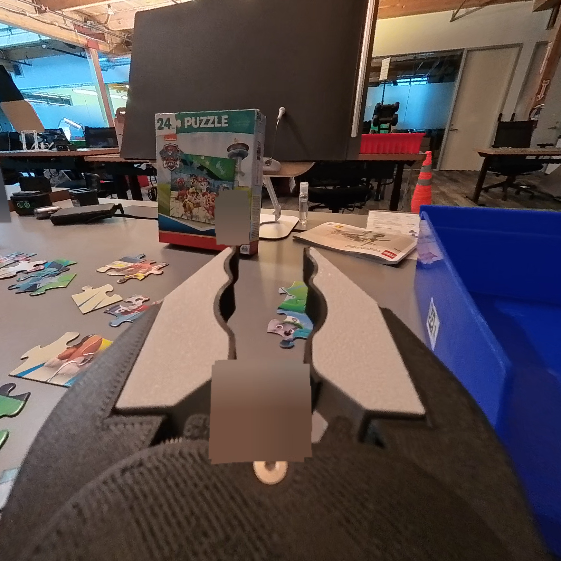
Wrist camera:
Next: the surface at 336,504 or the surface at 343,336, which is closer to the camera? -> the surface at 336,504
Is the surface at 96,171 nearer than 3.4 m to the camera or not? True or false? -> true
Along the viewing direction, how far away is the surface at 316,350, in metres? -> 0.078 m
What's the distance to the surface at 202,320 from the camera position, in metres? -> 0.086 m
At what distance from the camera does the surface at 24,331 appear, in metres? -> 0.285 m
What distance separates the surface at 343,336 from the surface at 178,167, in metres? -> 0.458 m
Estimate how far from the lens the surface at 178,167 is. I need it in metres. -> 0.447 m
